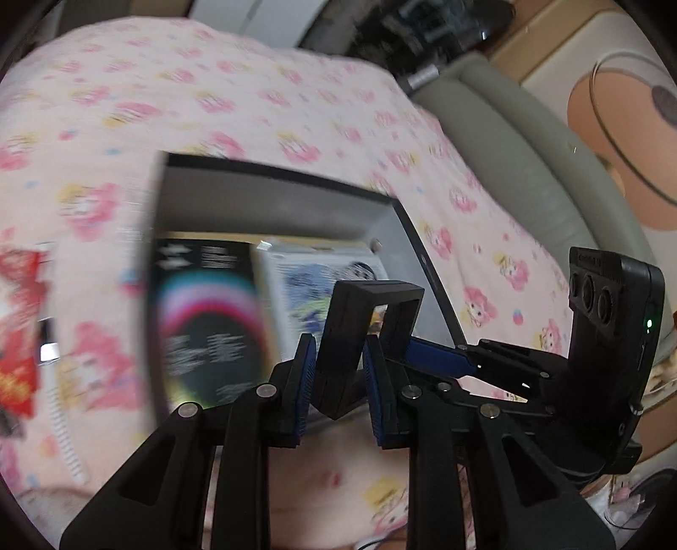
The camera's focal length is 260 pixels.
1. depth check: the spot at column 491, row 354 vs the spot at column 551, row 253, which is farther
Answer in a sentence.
The spot at column 551, row 253 is the more distant one.
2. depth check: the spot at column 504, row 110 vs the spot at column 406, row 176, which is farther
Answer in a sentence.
The spot at column 504, row 110 is the more distant one.
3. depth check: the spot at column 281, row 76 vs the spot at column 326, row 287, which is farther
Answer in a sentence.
The spot at column 281, row 76 is the more distant one.
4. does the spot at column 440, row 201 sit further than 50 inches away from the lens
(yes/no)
No
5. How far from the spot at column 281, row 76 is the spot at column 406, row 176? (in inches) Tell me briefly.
About 18.0 inches.
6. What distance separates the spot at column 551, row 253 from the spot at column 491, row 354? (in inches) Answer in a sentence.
The distance is about 30.1 inches.
